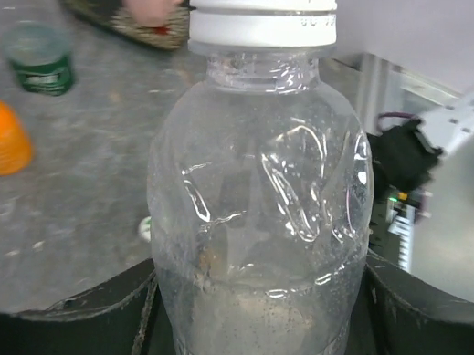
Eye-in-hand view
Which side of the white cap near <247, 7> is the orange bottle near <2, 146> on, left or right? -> left
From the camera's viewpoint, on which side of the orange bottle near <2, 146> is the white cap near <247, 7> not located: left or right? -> left
